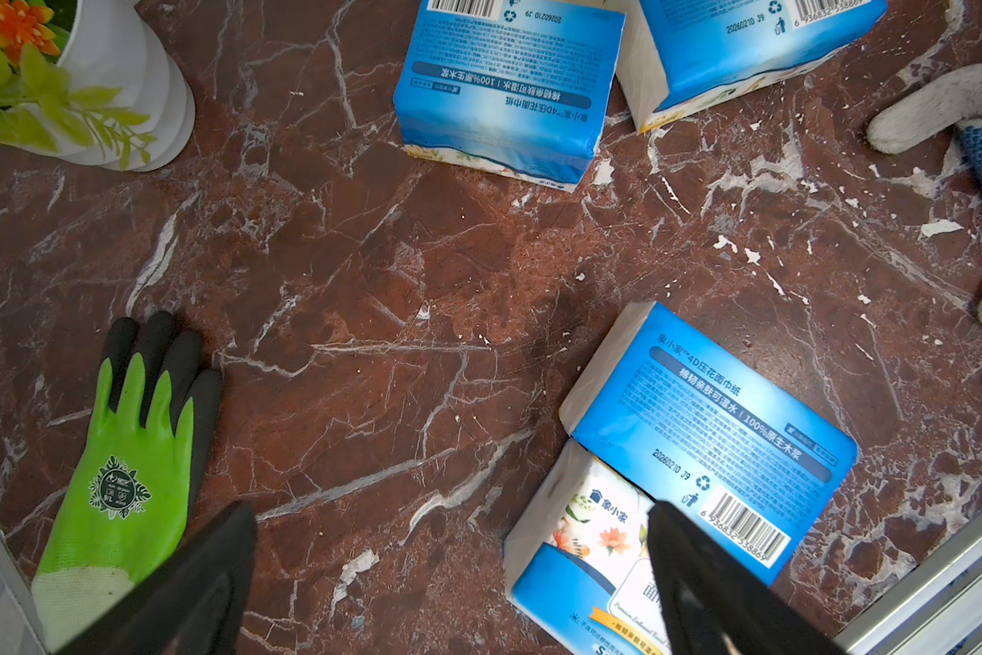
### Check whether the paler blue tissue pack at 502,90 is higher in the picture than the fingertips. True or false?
true

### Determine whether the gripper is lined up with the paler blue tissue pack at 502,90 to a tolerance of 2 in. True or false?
false

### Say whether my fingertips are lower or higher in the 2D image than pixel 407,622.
higher

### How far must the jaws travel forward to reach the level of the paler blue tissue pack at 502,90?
approx. 21.0 cm

